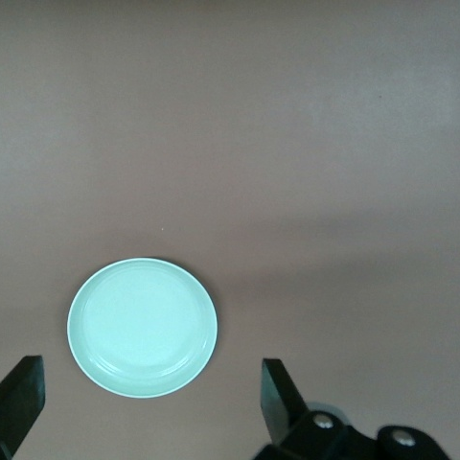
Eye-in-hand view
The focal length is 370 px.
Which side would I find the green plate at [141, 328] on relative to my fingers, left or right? left
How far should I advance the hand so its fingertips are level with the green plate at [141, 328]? 337 mm
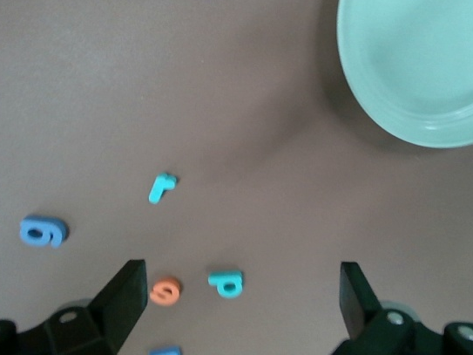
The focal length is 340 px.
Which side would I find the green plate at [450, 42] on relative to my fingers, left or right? right
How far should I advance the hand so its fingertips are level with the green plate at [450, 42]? 121 mm
